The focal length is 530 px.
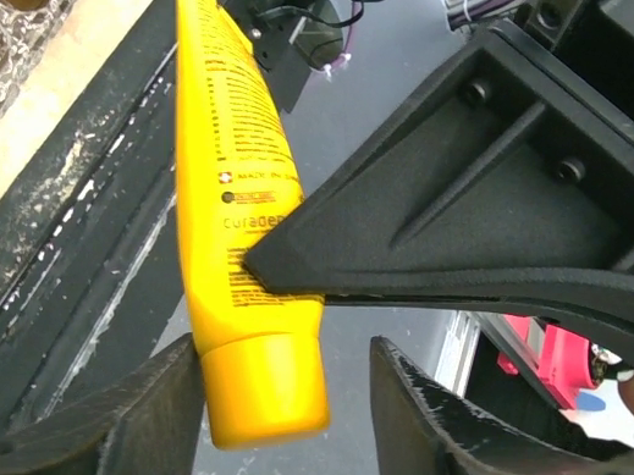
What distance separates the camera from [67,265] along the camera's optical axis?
14.57 inches

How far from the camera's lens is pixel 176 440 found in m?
0.108

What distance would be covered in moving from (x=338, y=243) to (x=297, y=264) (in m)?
0.011

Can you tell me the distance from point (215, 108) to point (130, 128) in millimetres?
302

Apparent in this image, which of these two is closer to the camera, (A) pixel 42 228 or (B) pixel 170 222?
(A) pixel 42 228

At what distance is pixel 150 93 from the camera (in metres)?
0.432

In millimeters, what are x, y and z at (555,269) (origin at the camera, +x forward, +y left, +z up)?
(117, -53, -7)

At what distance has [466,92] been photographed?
13.2cm

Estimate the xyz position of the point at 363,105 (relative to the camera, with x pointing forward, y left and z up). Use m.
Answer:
(0.626, -0.054, 0.155)

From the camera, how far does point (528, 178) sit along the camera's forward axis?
0.129 meters

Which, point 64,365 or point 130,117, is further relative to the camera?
point 130,117

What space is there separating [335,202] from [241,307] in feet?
0.112

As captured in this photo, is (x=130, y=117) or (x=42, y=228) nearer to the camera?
(x=42, y=228)

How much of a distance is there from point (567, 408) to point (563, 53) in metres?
0.959

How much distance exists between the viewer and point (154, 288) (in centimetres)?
41.3

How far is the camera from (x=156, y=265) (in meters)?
0.416

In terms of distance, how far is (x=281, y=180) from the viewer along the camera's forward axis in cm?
14.0
